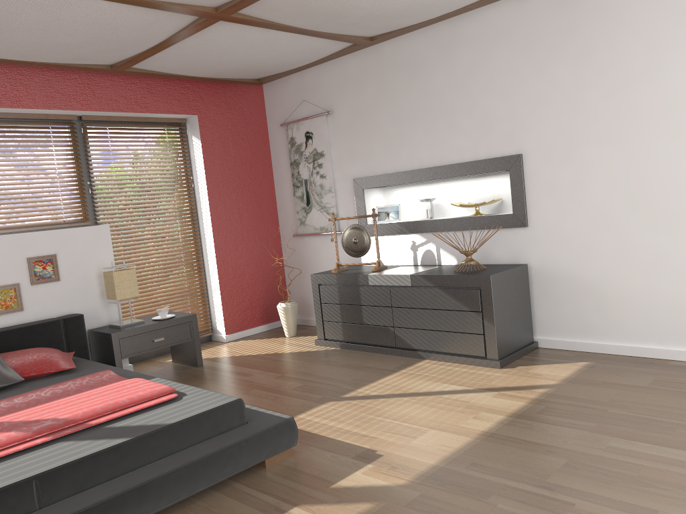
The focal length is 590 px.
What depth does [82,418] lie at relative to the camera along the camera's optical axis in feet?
8.52

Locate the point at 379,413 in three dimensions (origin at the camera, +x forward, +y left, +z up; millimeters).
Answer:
(3250, -200, -856)

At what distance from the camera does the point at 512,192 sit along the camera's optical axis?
419 centimetres

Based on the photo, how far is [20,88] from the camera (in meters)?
4.32

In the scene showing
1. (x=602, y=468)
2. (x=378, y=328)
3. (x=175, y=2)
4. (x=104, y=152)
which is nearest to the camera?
(x=602, y=468)

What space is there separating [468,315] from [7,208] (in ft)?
11.3

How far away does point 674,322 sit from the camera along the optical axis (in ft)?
11.8

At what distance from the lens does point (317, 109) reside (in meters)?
5.43

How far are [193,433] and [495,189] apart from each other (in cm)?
299

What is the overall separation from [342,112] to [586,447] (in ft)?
11.6

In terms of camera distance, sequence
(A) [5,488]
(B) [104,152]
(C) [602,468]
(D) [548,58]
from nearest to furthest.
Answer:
(A) [5,488], (C) [602,468], (D) [548,58], (B) [104,152]

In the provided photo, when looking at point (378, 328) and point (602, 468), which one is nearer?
point (602, 468)

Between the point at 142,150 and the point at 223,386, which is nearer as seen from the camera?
the point at 223,386

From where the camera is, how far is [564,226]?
3.98 m

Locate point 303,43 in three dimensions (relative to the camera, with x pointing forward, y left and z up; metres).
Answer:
(4.34, 0.29, 1.56)

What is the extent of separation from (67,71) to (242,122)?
5.41 feet

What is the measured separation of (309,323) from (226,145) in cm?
190

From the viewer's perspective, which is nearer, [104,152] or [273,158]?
[104,152]

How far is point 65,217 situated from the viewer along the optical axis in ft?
15.5

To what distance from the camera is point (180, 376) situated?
4.49 m

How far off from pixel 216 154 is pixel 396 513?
4072 millimetres

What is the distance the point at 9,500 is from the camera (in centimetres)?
206

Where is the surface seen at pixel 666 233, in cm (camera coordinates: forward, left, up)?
(355, -194, 14)
